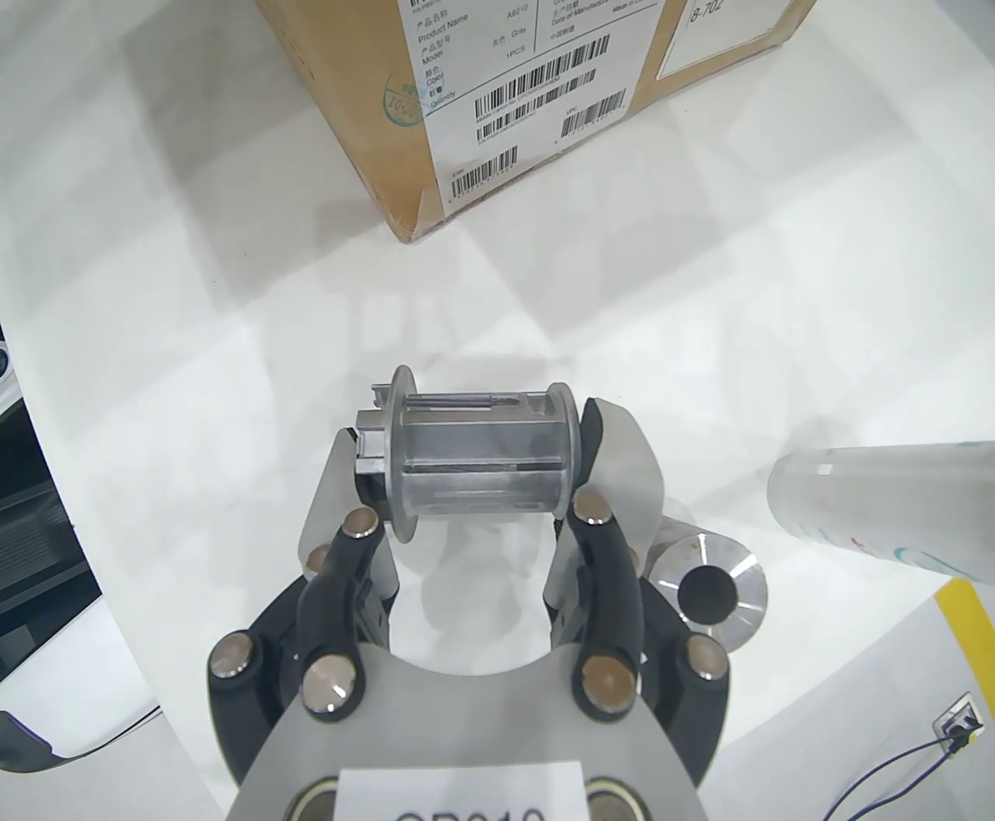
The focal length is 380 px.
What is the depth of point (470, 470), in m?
0.103
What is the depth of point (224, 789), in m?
0.162
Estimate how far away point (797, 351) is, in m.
0.166
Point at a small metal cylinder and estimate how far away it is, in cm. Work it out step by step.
Pixel: (447, 454)
Edge pixels: (357, 453), (578, 453)
Apparent size = 578 − 357 = 221 px
True size ≈ 6.0 cm
Depth = focal length × true size / apparent size = 380 × 6.0 / 221 = 10.3 cm
